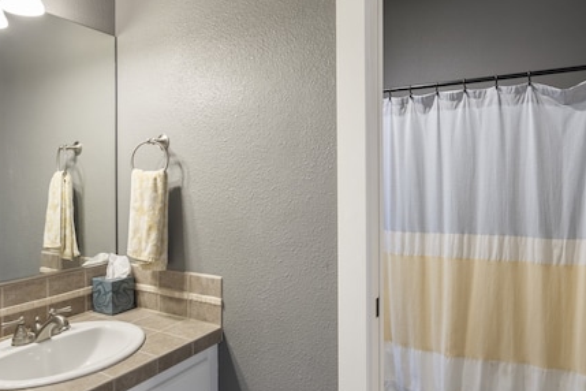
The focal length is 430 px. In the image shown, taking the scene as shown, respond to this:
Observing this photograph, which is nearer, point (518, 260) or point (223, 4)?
point (223, 4)

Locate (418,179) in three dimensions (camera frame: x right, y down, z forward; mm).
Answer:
(706, -85, 2506)

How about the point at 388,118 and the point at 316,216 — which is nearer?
the point at 316,216

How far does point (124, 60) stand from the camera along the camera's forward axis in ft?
5.82

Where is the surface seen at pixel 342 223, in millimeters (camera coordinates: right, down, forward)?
(146, 86, 1311)

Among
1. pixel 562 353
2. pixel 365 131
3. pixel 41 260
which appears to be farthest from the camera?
pixel 562 353

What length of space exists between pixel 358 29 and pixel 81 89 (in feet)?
3.61

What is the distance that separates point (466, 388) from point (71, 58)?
8.02 ft

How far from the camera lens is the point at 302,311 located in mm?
1393

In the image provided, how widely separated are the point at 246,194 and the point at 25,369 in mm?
872

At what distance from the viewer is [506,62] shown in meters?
2.68

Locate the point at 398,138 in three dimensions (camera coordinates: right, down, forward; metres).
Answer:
(0.60, -0.32, 2.57)

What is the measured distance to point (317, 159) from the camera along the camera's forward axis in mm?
1369

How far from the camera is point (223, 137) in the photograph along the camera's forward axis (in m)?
1.53

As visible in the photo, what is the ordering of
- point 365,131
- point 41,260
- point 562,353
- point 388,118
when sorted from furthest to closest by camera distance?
point 388,118 → point 562,353 → point 41,260 → point 365,131

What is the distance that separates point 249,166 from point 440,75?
6.18 ft

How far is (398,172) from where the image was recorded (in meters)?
2.56

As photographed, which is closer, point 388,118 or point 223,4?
point 223,4

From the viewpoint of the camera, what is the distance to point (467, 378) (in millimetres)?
2312

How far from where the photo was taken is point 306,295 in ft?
4.54

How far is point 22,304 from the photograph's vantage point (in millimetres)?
1425

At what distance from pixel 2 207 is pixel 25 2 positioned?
2.20 ft

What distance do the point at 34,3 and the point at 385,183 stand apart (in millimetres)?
1919
